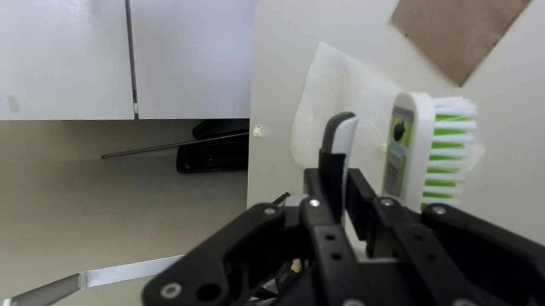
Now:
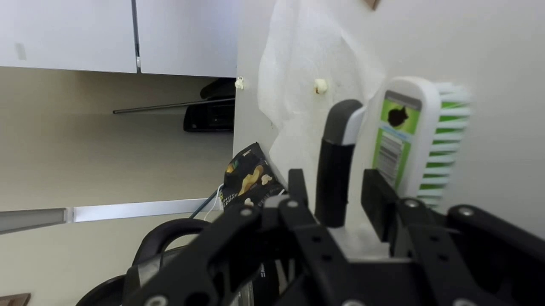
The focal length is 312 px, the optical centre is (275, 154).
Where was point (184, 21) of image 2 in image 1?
[181, 67]
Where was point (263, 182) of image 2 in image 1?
hidden
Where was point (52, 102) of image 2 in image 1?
[37, 151]
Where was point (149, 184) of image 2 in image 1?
[150, 232]
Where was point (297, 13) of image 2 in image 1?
[344, 76]
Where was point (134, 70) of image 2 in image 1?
[132, 117]
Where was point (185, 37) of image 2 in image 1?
[183, 82]
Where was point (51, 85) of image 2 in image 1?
[36, 133]
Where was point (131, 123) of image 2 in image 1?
[122, 167]
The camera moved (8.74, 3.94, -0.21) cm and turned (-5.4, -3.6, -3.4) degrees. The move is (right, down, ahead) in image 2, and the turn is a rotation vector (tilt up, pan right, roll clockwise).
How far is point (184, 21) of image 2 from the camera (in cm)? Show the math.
Same point in image 1: (181, 67)
Lens distortion: small
Corrected for the turn = (181, 67) rotated by (5.4, 3.6, 3.4) degrees = (206, 31)
Shift in x = 206 - 184 = 22 px
Pixels from centre = 206 - 275 = -69 px
Depth = (focal length * move right - pixels from centre * move ahead) / shift = (312 * 8.74 - (-69) * (-0.21)) / 22 = (2726.88 - 14.49) / 22 = 2712.39 / 22 = 123.3 cm
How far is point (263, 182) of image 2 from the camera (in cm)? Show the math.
Same point in image 1: hidden, so can't triangulate
Estimated depth: about 44.5 cm
